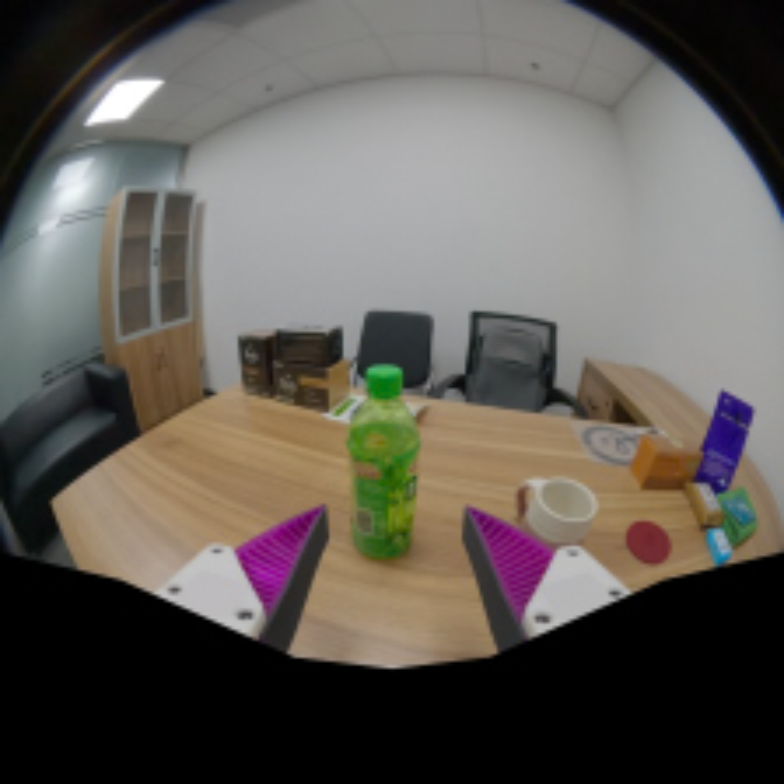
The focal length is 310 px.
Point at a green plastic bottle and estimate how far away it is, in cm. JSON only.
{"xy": [383, 467], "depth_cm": 25.8}
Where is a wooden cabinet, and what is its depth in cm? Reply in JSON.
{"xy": [155, 306], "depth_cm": 190.1}
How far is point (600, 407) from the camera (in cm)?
100.3
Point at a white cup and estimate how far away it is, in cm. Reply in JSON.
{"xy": [561, 505], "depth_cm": 31.3}
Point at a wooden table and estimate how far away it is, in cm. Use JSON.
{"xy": [211, 481], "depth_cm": 40.6}
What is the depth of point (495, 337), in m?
1.225
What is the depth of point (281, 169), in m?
1.655
